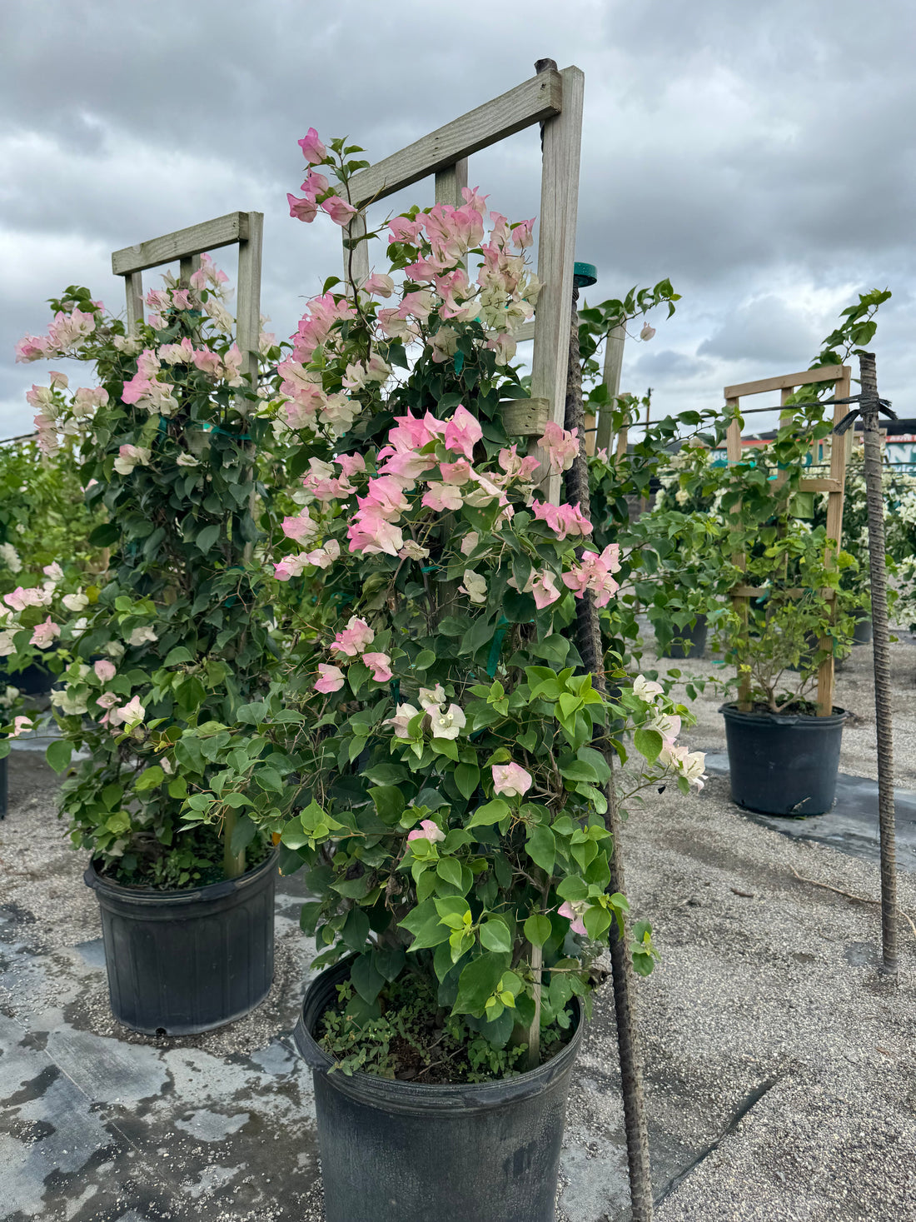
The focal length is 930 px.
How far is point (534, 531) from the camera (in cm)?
121.2
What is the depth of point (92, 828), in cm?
202.7
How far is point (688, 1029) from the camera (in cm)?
197.8
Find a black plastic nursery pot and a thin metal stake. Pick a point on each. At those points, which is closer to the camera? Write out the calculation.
Black plastic nursery pot: at (188, 951), depth: about 192.6 cm
Thin metal stake: at (879, 655), depth: about 224.1 cm
Depths: 192.6 < 224.1
Closer to the camera: black plastic nursery pot
